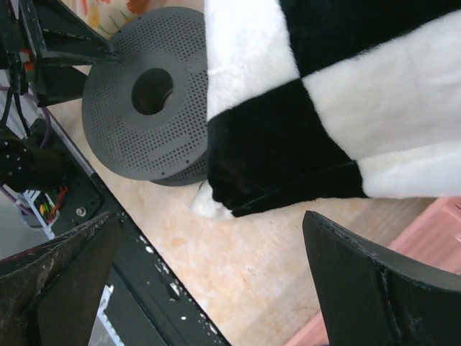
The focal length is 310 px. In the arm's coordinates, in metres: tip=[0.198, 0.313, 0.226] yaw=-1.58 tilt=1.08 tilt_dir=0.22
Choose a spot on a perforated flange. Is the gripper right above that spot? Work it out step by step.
Perforated flange: at (145, 102)
Spot straight below the gripper: (288, 222)
Error right in the picture ~ -0.150 m
Error up in the picture ~ 0.139 m
Picture right, in the arm's axes = (cos(yaw), sin(yaw)) = (cos(-1.58), sin(-1.58)) = (-0.009, -1.000)
Picture up, in the arm's axes = (-sin(yaw), cos(yaw)) = (1.000, -0.009)
Move = error right * picture right + error up * picture up = -0.150 * (-0.009, -1.000) + 0.139 * (1.000, -0.009) = (0.140, 0.149) m
New position = tip + move = (0.198, 0.313) + (0.140, 0.149) = (0.338, 0.462) m
Length of the move = sqrt(0.140**2 + 0.149**2) = 0.204 m
Lined up (within 0.02 m)? 0.204 >= 0.02, so no
